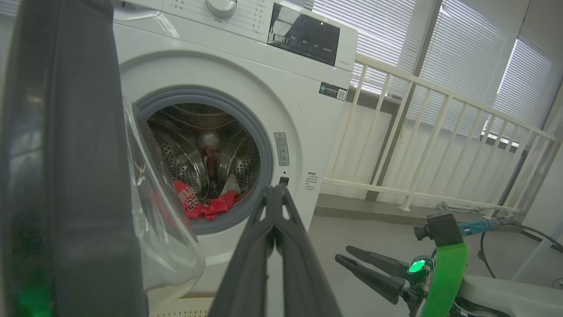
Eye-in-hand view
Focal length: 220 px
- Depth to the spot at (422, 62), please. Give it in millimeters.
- 1516 millimeters, roughly.
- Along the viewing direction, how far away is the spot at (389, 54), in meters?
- Roughly 1.468 meters from the viewpoint.
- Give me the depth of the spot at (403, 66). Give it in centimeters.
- It's about 150.8 centimeters away.
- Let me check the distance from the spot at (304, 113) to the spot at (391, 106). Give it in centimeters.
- Straight line: 132.2 centimeters.
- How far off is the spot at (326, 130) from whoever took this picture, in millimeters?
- The camera is 474 millimeters from the spot at (326, 130).
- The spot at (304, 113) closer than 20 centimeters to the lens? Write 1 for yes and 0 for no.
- 0
